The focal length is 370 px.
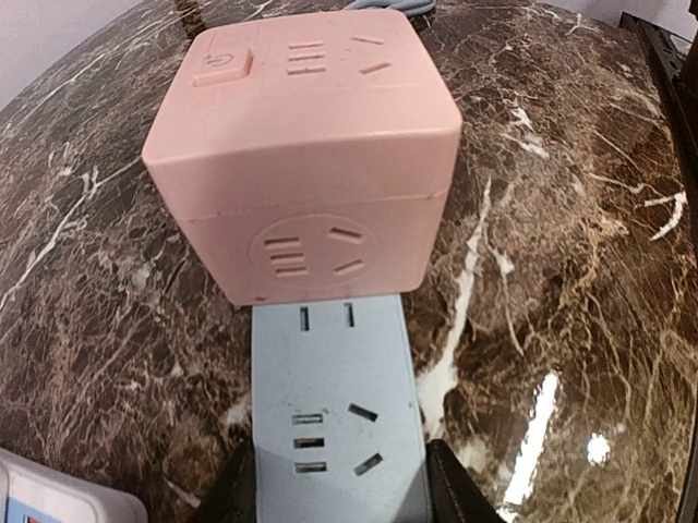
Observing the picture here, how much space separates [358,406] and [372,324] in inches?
0.93

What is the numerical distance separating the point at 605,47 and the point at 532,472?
1.134ft

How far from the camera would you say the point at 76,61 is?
1.149 ft

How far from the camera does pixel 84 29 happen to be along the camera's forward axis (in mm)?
421

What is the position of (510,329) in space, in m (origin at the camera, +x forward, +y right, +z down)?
(0.125, 0.062, 0.024)

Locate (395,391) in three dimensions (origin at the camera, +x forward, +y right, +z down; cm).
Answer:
(9.3, 1.4, 3.4)

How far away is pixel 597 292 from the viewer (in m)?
0.127

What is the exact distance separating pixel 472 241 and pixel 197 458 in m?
0.134

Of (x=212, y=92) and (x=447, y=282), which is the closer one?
(x=212, y=92)

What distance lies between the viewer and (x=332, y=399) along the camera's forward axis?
93 millimetres

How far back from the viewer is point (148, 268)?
0.158 meters

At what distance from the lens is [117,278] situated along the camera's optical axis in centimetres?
15.7

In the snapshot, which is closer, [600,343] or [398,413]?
[398,413]

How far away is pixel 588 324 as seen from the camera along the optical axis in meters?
0.121

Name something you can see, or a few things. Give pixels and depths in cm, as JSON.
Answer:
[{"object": "grey-blue power strip", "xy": [333, 414], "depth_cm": 9.1}]

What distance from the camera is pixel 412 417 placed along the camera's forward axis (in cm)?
8.9

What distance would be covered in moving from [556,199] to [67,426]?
0.791 feet

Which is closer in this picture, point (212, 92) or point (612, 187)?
point (212, 92)
